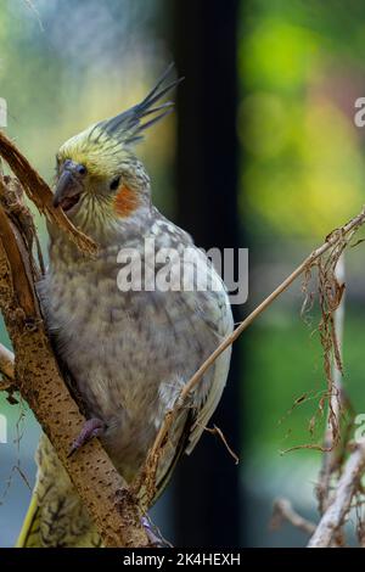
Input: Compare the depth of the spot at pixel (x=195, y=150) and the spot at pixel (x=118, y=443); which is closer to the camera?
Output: The spot at pixel (x=118, y=443)
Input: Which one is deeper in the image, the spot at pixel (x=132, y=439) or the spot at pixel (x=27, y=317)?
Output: The spot at pixel (x=132, y=439)
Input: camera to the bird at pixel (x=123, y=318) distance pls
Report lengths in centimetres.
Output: 50.5 centimeters
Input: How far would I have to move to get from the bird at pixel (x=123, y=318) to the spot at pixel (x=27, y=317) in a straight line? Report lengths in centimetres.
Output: 6.6 centimeters
